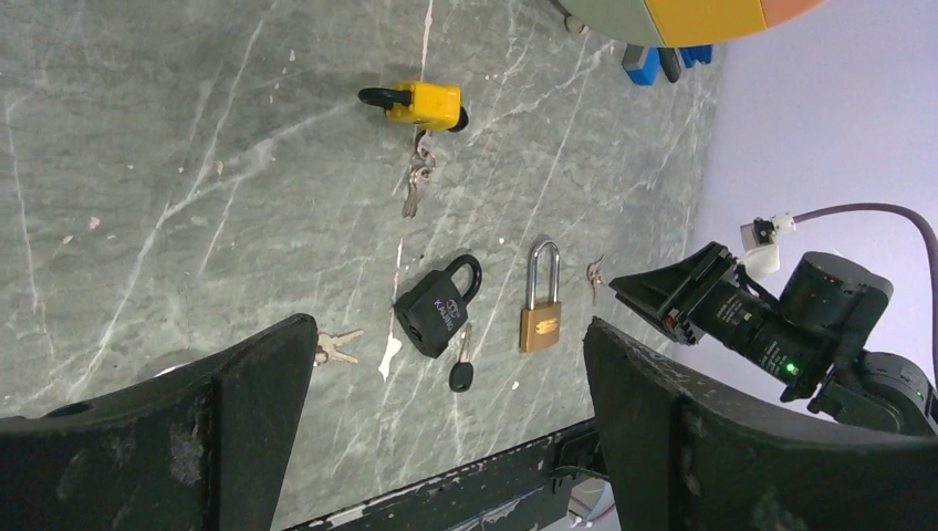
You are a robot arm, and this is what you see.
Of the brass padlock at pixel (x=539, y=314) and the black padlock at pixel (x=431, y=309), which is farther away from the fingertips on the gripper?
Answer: The brass padlock.
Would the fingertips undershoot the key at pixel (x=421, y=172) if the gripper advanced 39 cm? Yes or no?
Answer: No.
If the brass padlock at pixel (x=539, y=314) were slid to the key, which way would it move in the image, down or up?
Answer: Up.
